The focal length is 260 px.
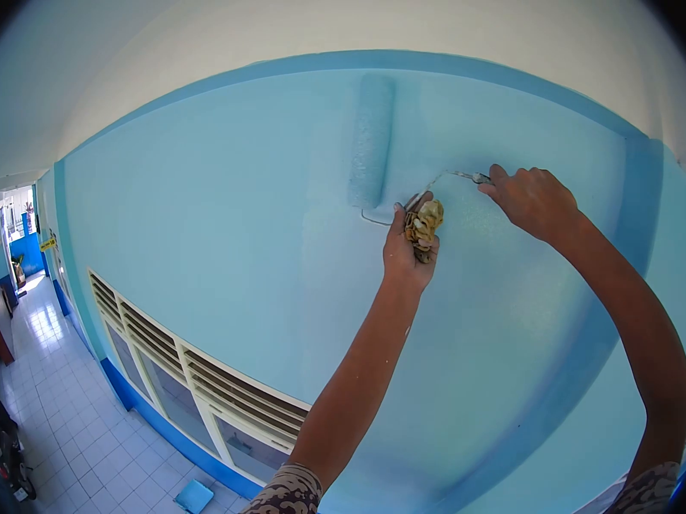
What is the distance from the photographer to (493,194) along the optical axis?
0.981ft

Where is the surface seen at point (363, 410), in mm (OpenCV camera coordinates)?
(27, 192, 289)

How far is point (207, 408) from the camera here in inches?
40.17

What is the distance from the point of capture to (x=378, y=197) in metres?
0.436

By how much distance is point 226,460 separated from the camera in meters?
1.261

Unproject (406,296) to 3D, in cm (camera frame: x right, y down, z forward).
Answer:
(8.3, 5.2, 33.5)

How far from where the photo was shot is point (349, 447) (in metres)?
0.278

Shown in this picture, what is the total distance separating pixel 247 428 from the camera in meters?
0.942

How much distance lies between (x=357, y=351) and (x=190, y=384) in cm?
114.2

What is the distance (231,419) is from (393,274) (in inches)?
43.45

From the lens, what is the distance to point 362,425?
0.946 feet

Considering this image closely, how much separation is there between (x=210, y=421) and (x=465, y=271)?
1399mm

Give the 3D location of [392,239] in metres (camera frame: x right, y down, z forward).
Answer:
(0.070, -0.025, 0.369)

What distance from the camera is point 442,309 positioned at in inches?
19.97

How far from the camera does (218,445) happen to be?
1187 mm
